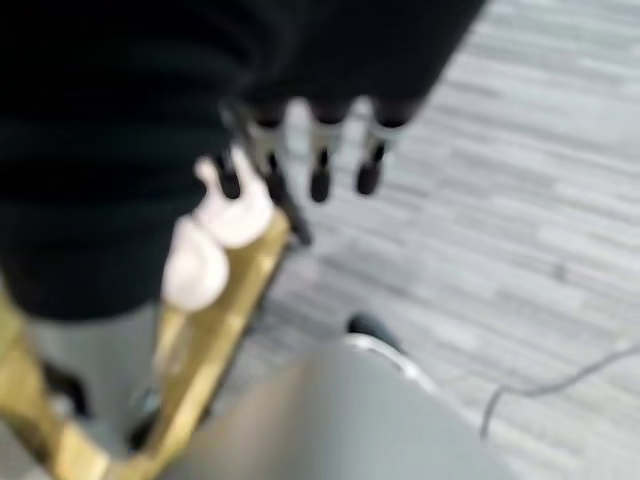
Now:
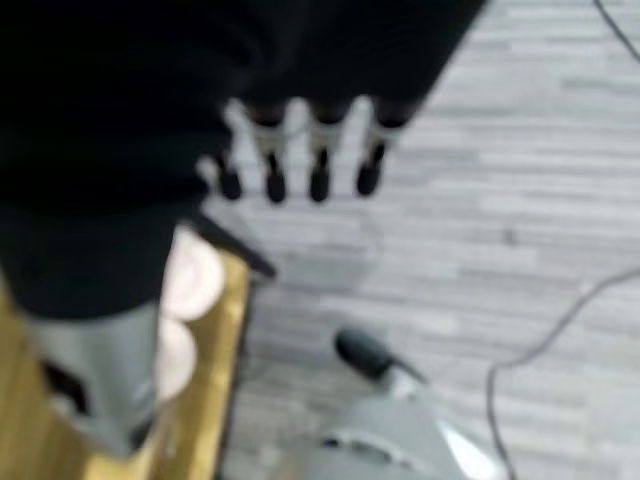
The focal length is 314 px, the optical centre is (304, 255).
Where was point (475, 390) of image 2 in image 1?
[475, 407]
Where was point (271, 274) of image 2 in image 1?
[306, 243]
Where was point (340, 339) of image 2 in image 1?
[354, 321]
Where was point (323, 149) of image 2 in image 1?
on the gripper
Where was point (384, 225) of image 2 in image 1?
[431, 226]
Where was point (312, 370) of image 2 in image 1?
[320, 342]
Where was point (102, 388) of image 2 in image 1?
on the gripper
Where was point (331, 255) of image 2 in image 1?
[370, 241]
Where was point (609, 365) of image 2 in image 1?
[622, 427]
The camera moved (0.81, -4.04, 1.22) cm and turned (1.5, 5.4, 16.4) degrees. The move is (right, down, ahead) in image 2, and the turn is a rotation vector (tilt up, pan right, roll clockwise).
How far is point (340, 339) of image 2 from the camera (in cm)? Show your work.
In image 1: (354, 321)
Lens distortion: small
Corrected for the turn = (354, 321) rotated by (-1.5, -5.4, -16.4) degrees = (342, 316)
Shift in y = 316 - 339 = -23 px
Pixels from centre = 316 - 255 = 61 px
Depth = (focal length * move down - pixels from centre * move ahead) / shift = (314 * (-4.04) - 61 * 1.22) / (-23) = (-1268.56 - 74.42) / (-23) = -1342.98 / (-23) = 58.4 cm
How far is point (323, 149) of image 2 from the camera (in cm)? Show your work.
In image 1: it moves with the camera, so can't triangulate
Depth ≈ 14.6 cm
